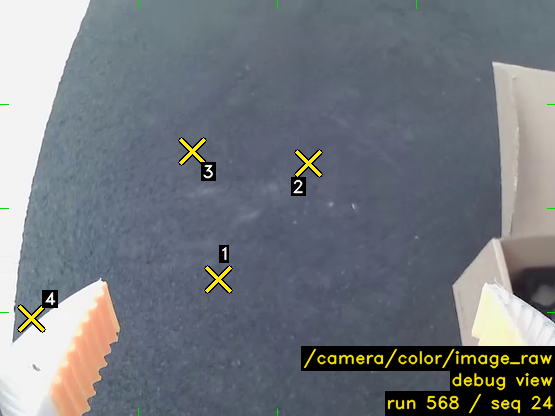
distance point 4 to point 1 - 17.3 centimeters
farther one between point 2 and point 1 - point 2
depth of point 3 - 43.8 centimeters
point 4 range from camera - 34.1 centimeters
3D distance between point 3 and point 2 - 11.0 centimeters
